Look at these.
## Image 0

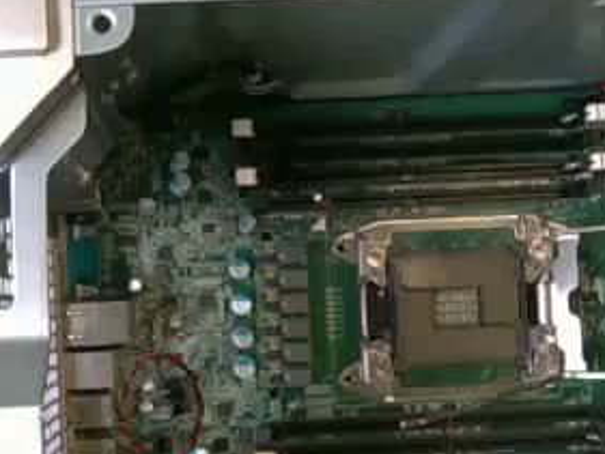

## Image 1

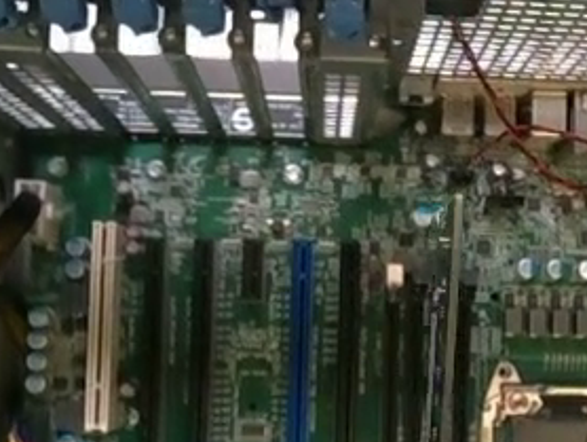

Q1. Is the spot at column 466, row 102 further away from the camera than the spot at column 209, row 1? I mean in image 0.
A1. Yes.

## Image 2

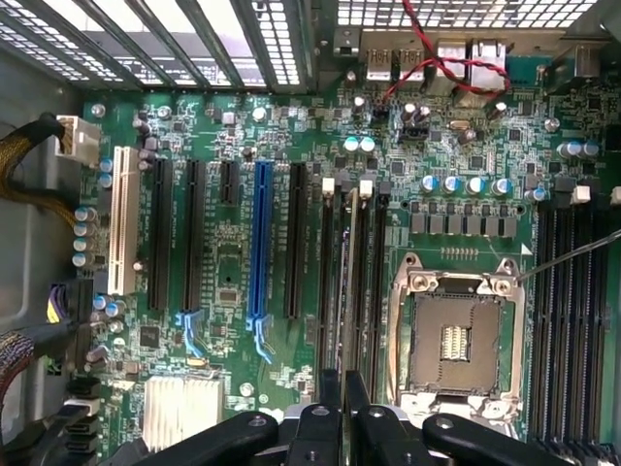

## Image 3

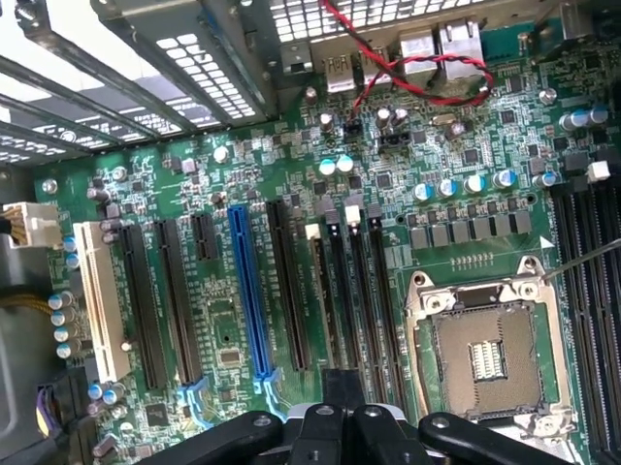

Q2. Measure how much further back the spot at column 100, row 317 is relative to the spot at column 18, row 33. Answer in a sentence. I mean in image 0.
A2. The spot at column 100, row 317 is 0.114m farther back.

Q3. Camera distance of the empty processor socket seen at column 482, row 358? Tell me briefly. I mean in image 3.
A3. Roughly 0.198m.

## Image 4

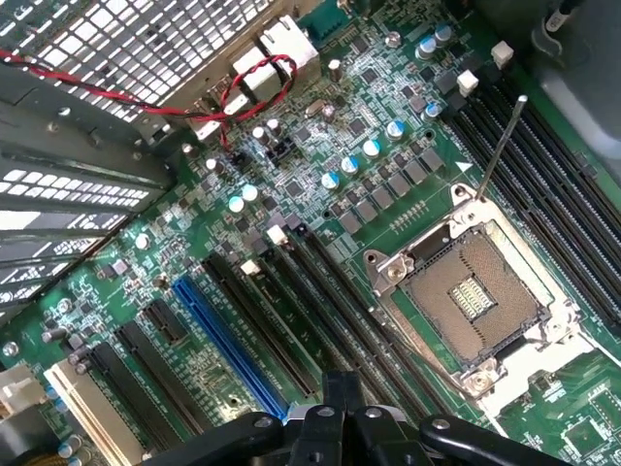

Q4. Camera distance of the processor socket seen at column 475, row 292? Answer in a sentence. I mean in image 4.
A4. It's 0.197m away.

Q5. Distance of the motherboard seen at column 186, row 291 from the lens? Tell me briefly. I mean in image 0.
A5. Around 0.358m.

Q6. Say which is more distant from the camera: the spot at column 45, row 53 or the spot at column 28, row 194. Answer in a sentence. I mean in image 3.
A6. The spot at column 28, row 194 is the more distant one.

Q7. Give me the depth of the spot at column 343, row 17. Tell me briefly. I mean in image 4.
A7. Roughly 0.194m.

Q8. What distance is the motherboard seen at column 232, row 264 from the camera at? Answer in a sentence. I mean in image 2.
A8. I'd estimate 0.231m.

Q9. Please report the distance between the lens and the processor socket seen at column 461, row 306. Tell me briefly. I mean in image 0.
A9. Approximately 0.370m.

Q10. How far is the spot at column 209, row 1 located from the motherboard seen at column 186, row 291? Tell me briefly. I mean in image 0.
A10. Straight line: 0.165m.

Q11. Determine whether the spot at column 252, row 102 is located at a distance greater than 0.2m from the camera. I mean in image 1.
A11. Yes.

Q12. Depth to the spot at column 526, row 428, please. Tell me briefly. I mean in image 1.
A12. Estimated at 0.344m.

